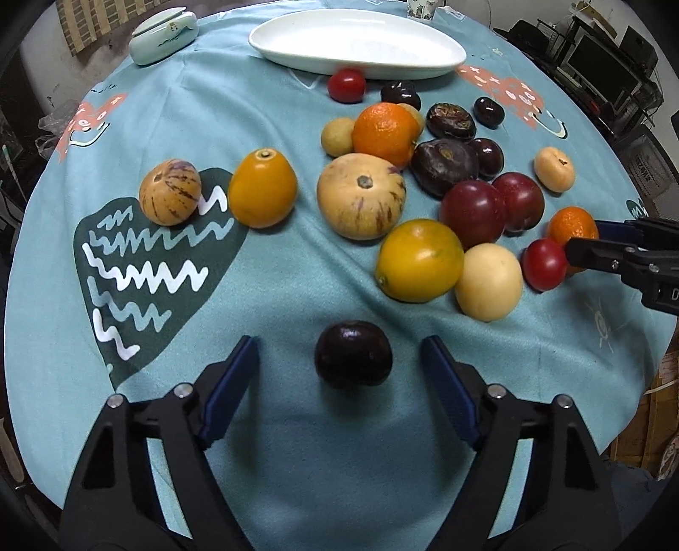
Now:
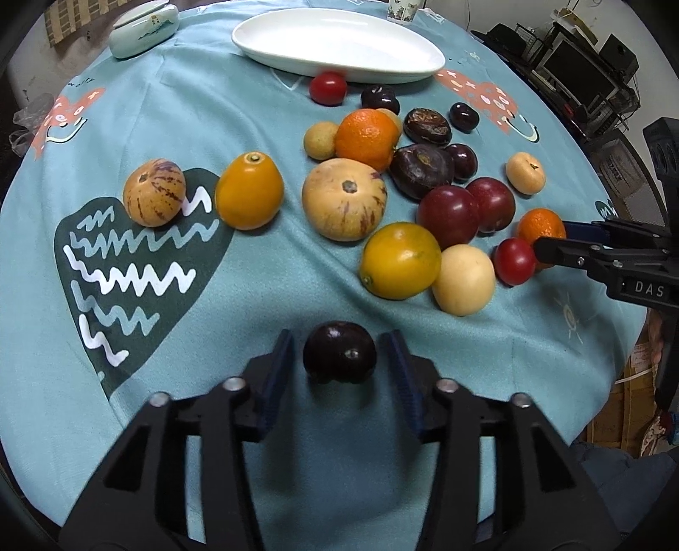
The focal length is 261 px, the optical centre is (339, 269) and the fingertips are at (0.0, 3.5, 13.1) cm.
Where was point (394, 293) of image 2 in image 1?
[412, 295]
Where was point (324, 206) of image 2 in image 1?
[338, 202]
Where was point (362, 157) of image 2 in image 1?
[379, 151]
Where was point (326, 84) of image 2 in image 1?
[345, 81]
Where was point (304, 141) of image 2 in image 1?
[322, 138]
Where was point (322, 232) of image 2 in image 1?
[337, 230]
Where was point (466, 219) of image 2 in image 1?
[491, 216]
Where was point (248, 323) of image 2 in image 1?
[258, 323]
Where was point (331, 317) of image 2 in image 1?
[344, 319]
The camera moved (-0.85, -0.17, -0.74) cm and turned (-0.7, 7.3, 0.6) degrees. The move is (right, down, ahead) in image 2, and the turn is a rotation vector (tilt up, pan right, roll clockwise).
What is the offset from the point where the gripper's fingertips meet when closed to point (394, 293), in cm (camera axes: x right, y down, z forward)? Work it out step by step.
Same point in image 1: (412, 295)
Lens distortion: too large to triangulate
Depth ≈ 11.8 cm
Right of the camera = (x − centre x) × depth / focal length = (394 − 339) × 11.8 / 261 = 2.5 cm
Down from the camera = (y − centre y) × depth / focal length = (293 − 269) × 11.8 / 261 = 1.1 cm
From the fingertips = (right, down, depth) − fingertips = (2.5, 1.1, 11.8) − (0.0, 3.5, 13.1) = (2.5, -2.4, -1.3) cm
Between the fingers? no
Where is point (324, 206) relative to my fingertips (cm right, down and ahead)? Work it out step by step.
Same point in image 1: (338, 202)
Lens distortion: small
Without the rotation = (338, 202) rotated by (0.7, -7.3, -0.6) degrees = (304, 198)
Disparity in x = 304 − 324 = -20 px
Pixels from centre = 304 − 339 = -35 px
Depth = (focal length × move right − pixels from centre × move ahead) / disparity = (261 × (-0.85) − (-35) × (-0.74)) / (-20) = (-221.85 − 25.9) / (-20) = -247.75 / (-20) = 12.4 cm
Right of the camera = (x − centre x) × depth / focal length = (324 − 339) × 12.4 / 261 = -0.7 cm
Down from the camera = (y − centre y) × depth / focal length = (206 − 269) × 12.4 / 261 = -3.0 cm
From the fingertips = (right, down, depth) − fingertips = (-0.7, -3.0, 12.4) − (0.0, 3.5, 13.1) = (-0.7, -6.5, -0.7) cm
Between the fingers? no
